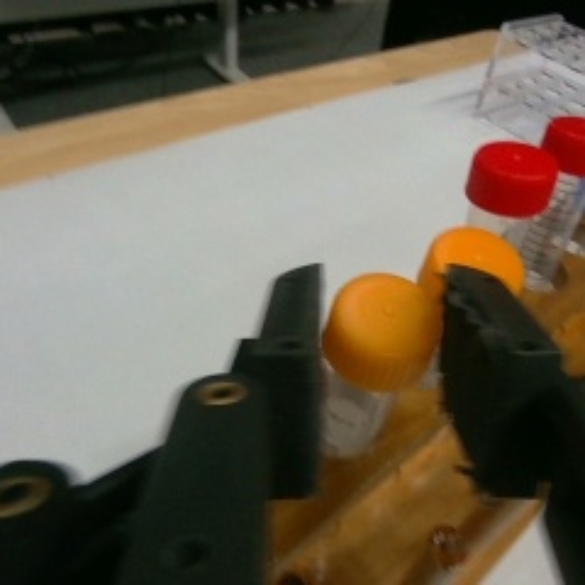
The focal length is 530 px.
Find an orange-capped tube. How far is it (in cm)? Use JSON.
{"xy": [381, 332], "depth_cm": 9.4}
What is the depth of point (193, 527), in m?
0.048
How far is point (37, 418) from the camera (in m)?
0.209
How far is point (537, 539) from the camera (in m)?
0.199
